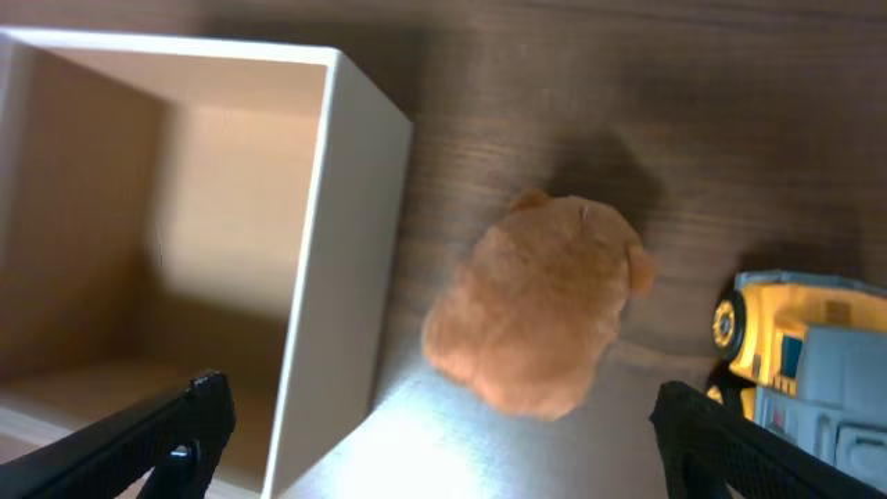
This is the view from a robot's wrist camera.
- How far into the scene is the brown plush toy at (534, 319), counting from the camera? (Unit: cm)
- 17.1 cm
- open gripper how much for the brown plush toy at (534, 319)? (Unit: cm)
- 6.8 cm
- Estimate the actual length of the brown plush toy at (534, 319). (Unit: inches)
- 3.9 in
